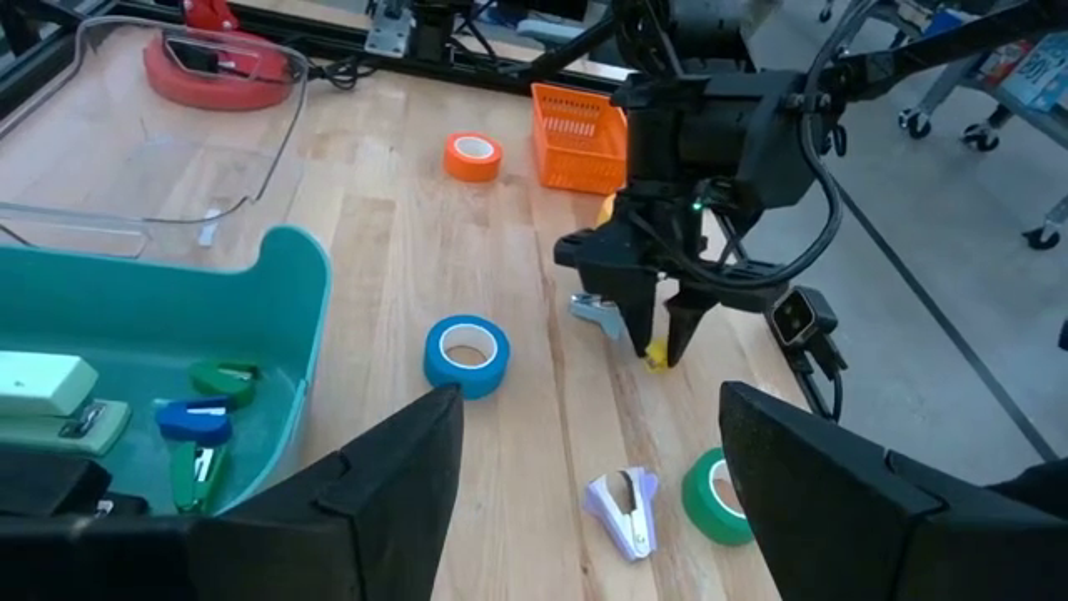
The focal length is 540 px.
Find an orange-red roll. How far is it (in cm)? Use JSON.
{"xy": [473, 151], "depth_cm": 58.4}
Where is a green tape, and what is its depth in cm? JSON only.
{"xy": [718, 520], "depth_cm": 34.5}
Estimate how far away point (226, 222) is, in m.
0.453
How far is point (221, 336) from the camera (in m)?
0.346
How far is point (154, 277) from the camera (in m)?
0.316
